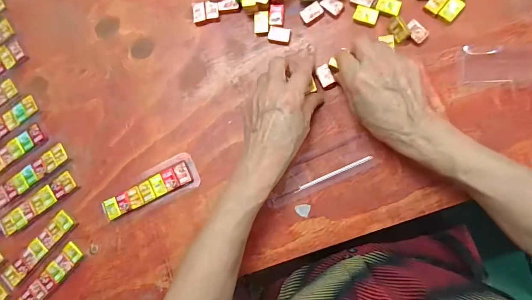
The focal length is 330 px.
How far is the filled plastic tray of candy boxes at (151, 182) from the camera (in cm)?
41.7
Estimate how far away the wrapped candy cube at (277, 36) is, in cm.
40.2
